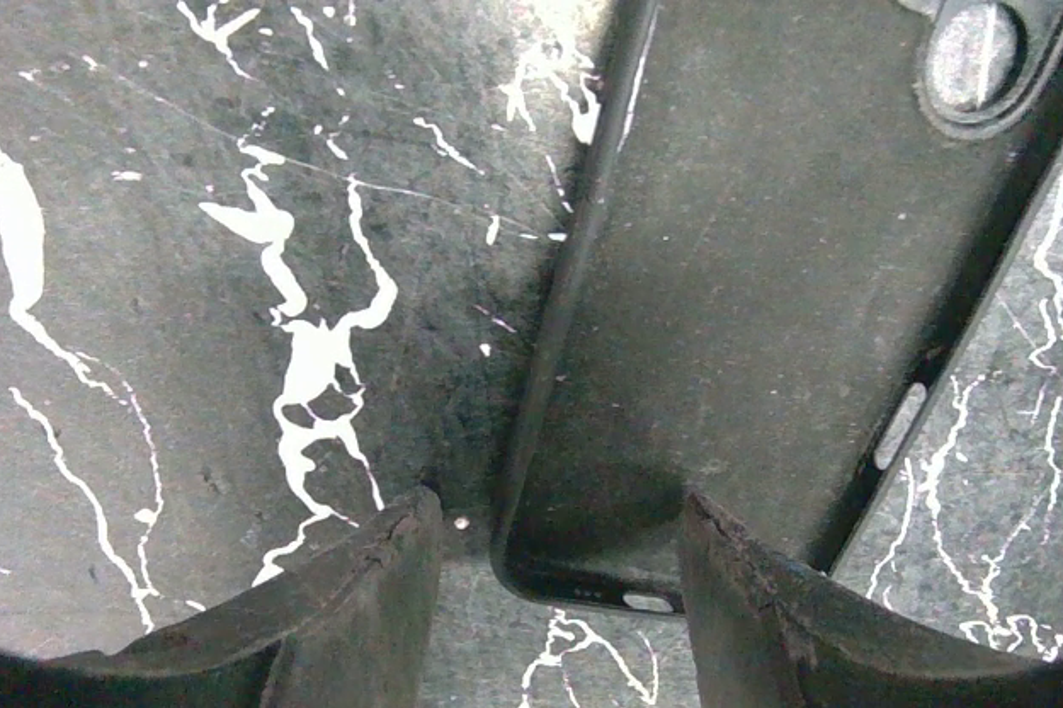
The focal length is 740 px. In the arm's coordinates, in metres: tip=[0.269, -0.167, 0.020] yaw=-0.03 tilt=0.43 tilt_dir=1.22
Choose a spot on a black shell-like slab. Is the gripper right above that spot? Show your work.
Black shell-like slab: at (762, 324)
Spot straight below the gripper: (555, 497)
Offset right in the picture ~ 0.039 m
Offset up in the picture ~ 0.036 m
Picture right, in the arm's axes = (cos(yaw), sin(yaw)) = (cos(-0.03), sin(-0.03)) = (1.000, -0.030)
Picture up, in the arm's axes = (-sin(yaw), cos(yaw)) = (0.030, 1.000)
Move = offset right * picture right + offset up * picture up = 0.039 * (1.000, -0.030) + 0.036 * (0.030, 1.000) = (0.040, 0.035) m
Target = tip + move = (0.269, -0.167) + (0.040, 0.035) = (0.309, -0.132) m
Length of the move = sqrt(0.040**2 + 0.035**2) = 0.053 m
Lined up (within 0.02 m)? 0.053 >= 0.02, so no
